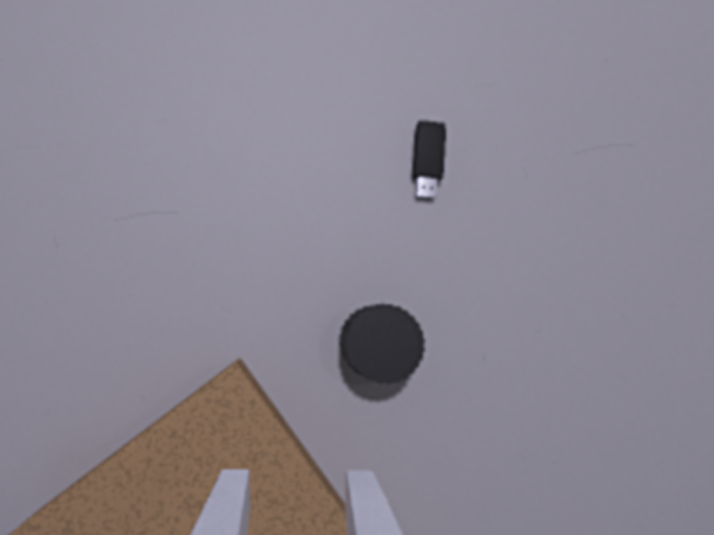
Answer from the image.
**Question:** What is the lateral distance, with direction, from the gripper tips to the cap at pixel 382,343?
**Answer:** Right by 4.6 centimetres.

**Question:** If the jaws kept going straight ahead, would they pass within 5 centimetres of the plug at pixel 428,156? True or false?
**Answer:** False.

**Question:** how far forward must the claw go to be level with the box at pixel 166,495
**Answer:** 11.9 centimetres.

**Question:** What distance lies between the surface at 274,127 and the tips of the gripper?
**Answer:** 25.1 centimetres.

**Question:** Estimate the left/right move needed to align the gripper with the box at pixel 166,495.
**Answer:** Left by 6.4 centimetres.

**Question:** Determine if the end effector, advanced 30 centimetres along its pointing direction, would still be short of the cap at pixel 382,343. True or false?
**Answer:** False.

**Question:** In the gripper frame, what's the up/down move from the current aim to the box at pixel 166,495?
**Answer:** Down by 7.9 centimetres.

